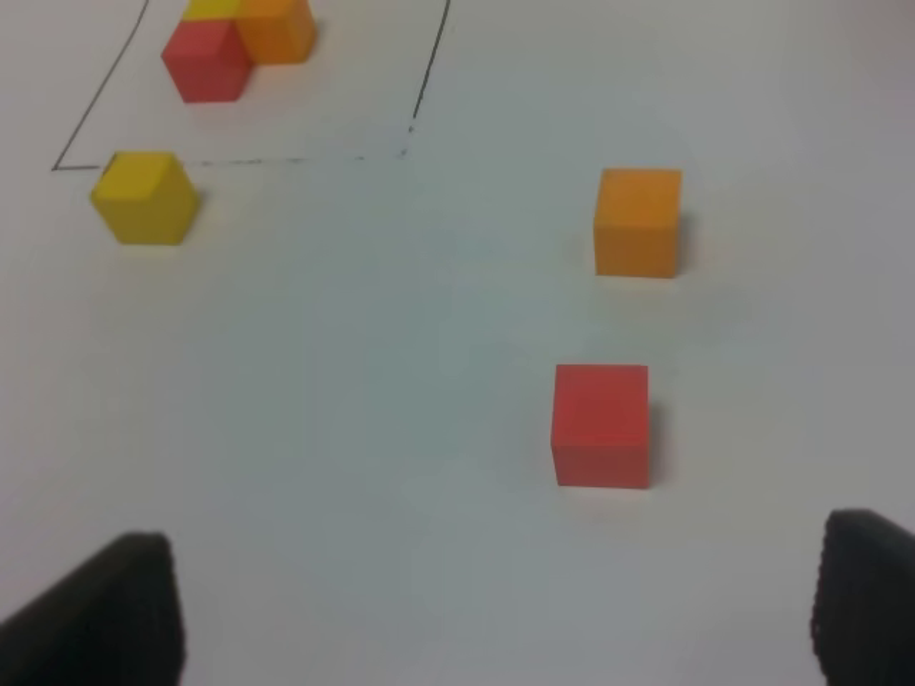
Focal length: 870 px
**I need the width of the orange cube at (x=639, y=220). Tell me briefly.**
Width-wise, the orange cube at (x=639, y=220) comes in at 4.1 cm.

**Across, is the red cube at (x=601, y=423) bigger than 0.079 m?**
No

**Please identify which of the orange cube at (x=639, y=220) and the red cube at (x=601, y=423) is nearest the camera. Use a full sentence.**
Depth-wise, of the orange cube at (x=639, y=220) and the red cube at (x=601, y=423), the nearer is the red cube.

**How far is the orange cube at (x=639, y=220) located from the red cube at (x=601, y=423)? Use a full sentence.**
Measured point to point, the orange cube at (x=639, y=220) and the red cube at (x=601, y=423) are 11.7 cm apart.

